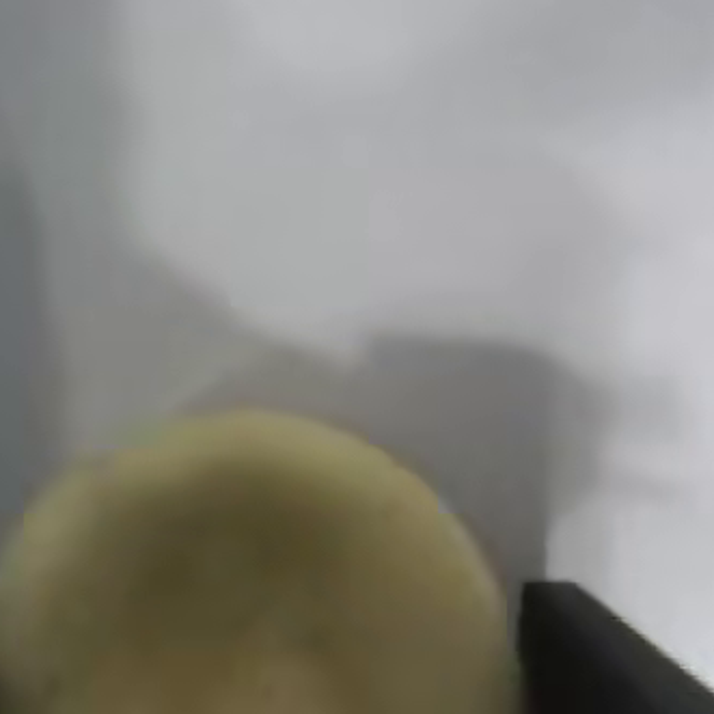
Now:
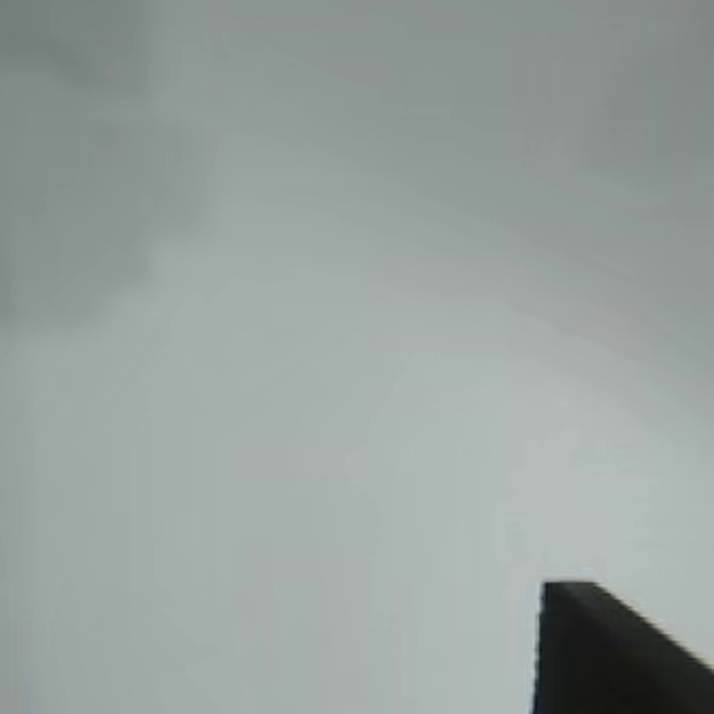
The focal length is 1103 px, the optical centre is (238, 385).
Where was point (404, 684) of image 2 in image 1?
out of view
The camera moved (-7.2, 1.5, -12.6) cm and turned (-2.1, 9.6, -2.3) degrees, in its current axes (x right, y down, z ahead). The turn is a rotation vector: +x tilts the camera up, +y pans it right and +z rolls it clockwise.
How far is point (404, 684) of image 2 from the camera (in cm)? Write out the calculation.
Same point in image 1: out of view, so can't triangulate
Estimated depth ≈ 29.7 cm
